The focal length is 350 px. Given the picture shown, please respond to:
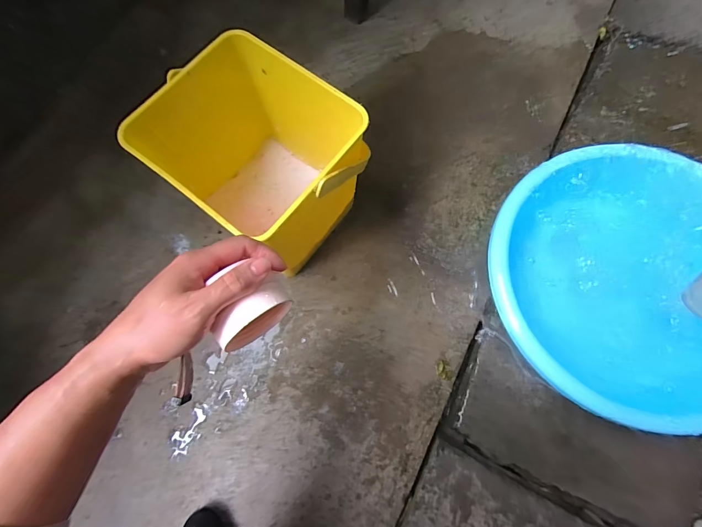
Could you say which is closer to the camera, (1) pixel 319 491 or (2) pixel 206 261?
(2) pixel 206 261

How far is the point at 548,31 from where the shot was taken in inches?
29.60

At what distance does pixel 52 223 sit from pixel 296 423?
593 millimetres

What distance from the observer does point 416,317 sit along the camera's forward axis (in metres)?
0.587

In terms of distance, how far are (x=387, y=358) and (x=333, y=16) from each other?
2.452ft

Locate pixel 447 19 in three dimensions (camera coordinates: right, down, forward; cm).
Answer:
(21.4, -54.2, 76.7)

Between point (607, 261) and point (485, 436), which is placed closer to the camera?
point (607, 261)

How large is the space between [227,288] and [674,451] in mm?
687

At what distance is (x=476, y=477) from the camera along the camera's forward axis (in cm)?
51.2

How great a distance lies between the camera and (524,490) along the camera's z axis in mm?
508

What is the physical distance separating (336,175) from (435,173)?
31.9 cm

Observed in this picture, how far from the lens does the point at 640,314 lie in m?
0.438

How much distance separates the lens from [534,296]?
0.452m

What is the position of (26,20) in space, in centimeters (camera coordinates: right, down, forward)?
(-60.2, -45.2, 64.2)

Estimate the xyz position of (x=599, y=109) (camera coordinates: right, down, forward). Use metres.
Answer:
(0.485, -0.300, 0.674)

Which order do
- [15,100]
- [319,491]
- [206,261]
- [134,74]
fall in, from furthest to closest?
[134,74], [15,100], [319,491], [206,261]

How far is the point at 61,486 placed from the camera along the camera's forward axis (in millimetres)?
223

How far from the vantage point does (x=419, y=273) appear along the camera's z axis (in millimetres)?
611

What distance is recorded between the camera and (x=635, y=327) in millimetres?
436

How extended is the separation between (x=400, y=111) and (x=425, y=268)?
334mm

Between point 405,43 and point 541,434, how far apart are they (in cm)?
79.3

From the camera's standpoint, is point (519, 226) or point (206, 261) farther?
point (519, 226)

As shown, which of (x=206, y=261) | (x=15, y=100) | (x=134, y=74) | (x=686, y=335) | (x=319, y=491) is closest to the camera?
(x=206, y=261)
